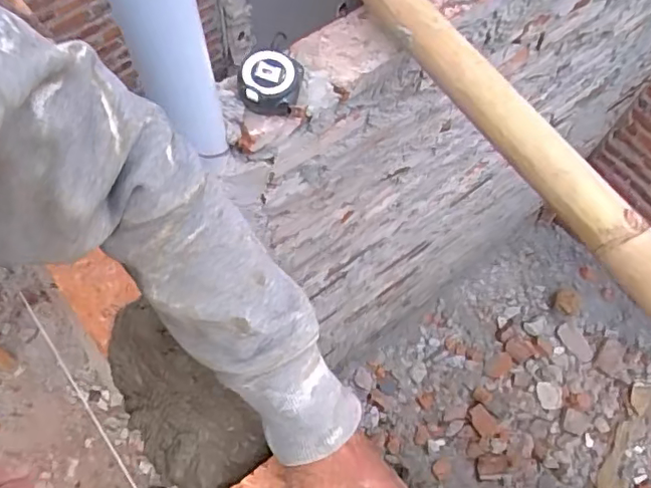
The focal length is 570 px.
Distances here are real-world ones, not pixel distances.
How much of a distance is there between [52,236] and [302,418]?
18.3cm

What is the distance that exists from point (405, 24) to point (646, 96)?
2.141m

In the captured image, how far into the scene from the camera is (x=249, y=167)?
2.651 ft

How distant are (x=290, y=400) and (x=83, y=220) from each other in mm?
165

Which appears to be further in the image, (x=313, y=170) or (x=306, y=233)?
(x=306, y=233)

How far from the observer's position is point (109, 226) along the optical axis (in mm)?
319

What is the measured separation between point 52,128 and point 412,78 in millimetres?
710

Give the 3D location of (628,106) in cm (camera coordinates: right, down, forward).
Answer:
(133.0, -60.2, 252.3)

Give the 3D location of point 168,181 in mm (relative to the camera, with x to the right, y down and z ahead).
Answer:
(-88, -35, 320)

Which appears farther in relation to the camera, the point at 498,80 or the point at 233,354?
the point at 498,80

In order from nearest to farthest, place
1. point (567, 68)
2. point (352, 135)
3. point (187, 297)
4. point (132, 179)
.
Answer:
point (132, 179) < point (187, 297) < point (352, 135) < point (567, 68)

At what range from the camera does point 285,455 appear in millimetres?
374

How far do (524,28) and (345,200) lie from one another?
45.7 cm

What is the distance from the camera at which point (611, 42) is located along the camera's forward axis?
1.551 meters

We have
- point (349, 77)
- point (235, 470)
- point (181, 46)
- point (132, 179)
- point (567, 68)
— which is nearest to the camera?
point (132, 179)

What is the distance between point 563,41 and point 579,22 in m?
0.049

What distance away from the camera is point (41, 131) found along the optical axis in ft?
0.894

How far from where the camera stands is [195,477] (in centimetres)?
44.7

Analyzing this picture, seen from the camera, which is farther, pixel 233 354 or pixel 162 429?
pixel 162 429

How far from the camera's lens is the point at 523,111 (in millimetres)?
662

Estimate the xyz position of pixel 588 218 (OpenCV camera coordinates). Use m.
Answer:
(0.277, -0.027, 0.606)

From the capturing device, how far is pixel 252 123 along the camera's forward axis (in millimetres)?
742

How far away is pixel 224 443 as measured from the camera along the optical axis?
0.460m
